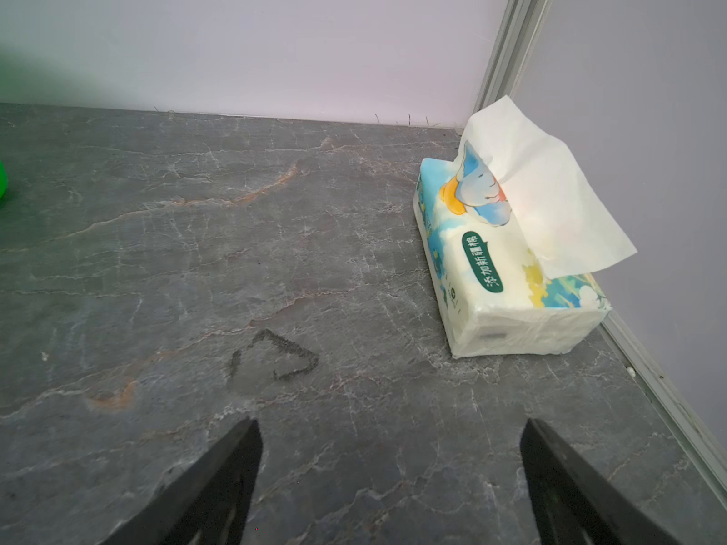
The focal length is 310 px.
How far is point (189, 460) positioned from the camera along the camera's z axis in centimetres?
15.2

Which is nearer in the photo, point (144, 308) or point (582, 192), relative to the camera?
point (582, 192)

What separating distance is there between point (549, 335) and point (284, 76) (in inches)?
15.28

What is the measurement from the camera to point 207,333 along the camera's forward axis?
193 mm

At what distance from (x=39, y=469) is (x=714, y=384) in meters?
0.36

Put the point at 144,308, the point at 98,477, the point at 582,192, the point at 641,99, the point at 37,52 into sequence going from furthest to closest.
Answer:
1. the point at 37,52
2. the point at 641,99
3. the point at 144,308
4. the point at 582,192
5. the point at 98,477

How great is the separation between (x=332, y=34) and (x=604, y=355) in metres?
0.41

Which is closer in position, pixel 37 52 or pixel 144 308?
pixel 144 308

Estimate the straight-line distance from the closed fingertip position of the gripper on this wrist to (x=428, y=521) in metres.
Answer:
0.08

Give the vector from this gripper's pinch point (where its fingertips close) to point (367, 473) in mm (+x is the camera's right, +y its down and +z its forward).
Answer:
(-4, 44, 57)

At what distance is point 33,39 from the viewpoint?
0.32 meters

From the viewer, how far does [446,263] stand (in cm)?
18.5

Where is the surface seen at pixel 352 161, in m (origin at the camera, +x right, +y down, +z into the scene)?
(-0.010, -0.115, 0.335)

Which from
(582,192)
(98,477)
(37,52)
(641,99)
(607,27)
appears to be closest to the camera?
(98,477)

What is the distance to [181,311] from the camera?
20.1 cm

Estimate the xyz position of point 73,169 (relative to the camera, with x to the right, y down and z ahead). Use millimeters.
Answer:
(-242, -82, 277)

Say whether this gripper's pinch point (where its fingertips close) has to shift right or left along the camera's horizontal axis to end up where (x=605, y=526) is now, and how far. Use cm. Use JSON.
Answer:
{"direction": "right", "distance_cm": 3.8}

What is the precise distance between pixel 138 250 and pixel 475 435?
9.70 inches

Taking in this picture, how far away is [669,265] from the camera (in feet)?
0.70

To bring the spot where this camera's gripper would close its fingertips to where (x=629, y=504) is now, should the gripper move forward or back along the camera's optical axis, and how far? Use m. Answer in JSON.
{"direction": "back", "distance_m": 0.038}

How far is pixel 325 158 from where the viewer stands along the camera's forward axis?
0.33m

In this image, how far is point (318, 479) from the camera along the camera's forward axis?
15.0 centimetres

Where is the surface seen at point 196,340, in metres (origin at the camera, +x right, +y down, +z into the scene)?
(-0.096, 0.037, 0.190)

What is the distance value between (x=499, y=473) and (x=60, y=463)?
0.668 feet

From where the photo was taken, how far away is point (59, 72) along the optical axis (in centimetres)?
33.6

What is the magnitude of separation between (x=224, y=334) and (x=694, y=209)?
0.33 m

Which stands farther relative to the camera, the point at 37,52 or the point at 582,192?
the point at 37,52
